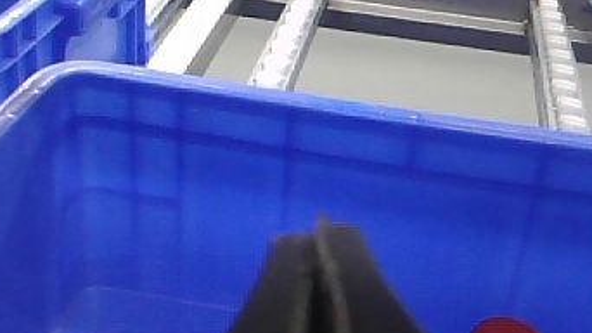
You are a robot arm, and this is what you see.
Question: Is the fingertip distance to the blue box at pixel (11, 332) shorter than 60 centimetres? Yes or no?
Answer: Yes.

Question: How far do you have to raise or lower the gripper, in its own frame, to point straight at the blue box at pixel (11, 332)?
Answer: 23.0 centimetres down.

